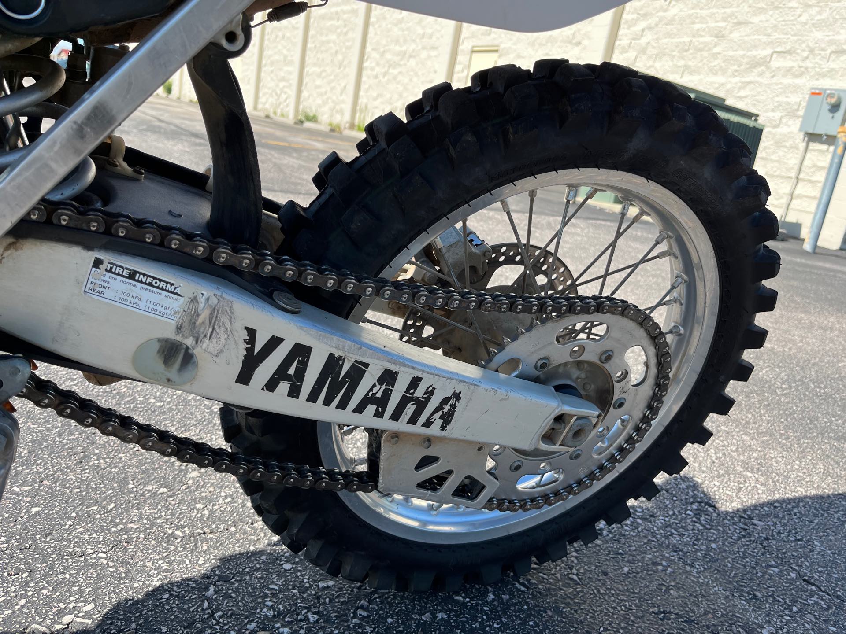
Who is nearer to the camera, the brake rotor or the drive chain?
Answer: The drive chain.
